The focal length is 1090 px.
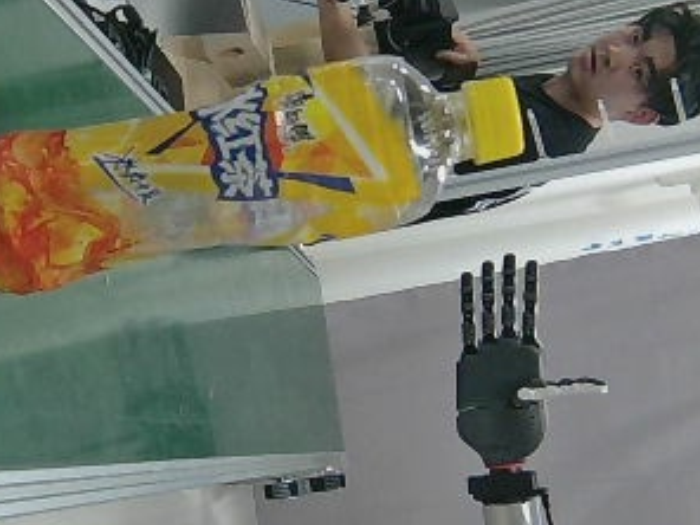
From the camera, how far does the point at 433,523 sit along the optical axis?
5.918ft

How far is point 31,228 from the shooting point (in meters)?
0.405

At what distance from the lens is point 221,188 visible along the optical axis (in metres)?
0.403

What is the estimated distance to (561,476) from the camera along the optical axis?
5.840ft

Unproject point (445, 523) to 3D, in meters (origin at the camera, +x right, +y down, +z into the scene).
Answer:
(0.154, 0.426, 1.801)

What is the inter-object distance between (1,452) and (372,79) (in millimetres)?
204

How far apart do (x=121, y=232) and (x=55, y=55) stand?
0.643ft

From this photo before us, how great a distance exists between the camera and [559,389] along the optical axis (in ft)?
4.611

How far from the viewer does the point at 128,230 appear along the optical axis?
0.413 meters

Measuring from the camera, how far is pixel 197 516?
1458 millimetres

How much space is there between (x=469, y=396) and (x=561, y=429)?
0.415m

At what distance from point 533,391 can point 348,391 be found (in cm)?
50.4

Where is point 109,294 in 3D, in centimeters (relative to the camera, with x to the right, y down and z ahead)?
(-13.2, 1.7, 59.2)

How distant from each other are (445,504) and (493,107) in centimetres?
146.3

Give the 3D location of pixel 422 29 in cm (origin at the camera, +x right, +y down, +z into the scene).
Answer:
(13.5, -44.8, 216.0)

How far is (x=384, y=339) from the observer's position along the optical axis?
1854mm

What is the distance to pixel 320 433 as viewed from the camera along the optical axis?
1.363 m

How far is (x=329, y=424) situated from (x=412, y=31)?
38.62 inches
